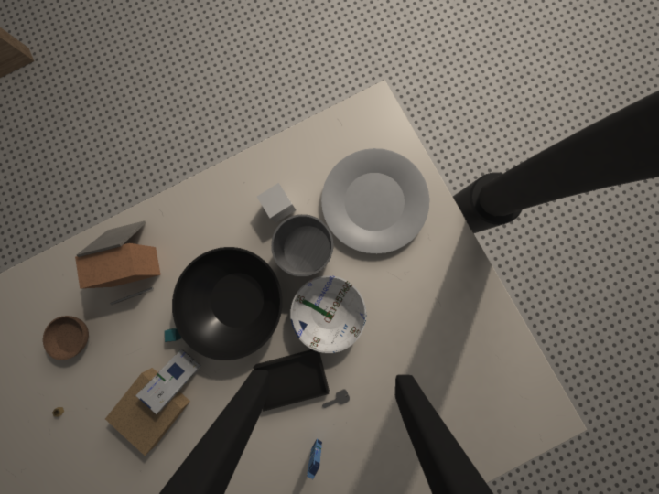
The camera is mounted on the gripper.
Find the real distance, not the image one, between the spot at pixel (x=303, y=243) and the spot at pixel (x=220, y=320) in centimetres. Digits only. 19
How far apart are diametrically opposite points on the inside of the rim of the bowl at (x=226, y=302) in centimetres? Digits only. 17
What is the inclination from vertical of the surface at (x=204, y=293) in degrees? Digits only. 51
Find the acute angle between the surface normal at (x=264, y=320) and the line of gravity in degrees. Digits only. 41
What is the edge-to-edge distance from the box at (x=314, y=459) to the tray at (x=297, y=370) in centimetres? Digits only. 7
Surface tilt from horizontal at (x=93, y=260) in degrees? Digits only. 0
